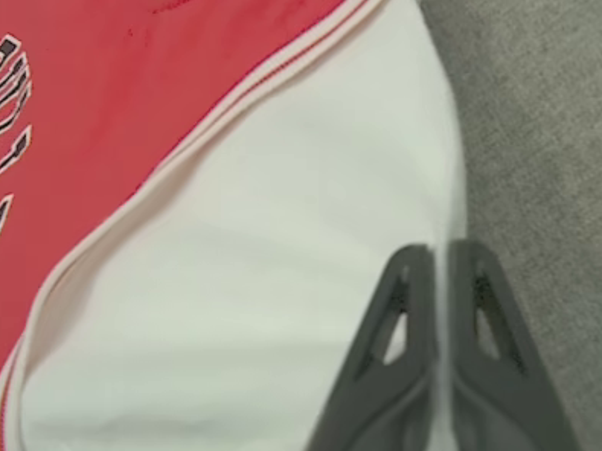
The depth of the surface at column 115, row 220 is 190 mm.
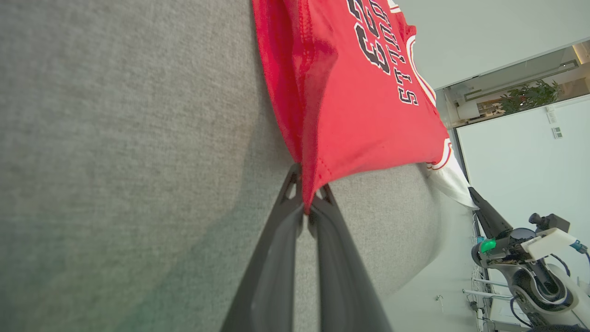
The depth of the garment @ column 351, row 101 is 164 mm.
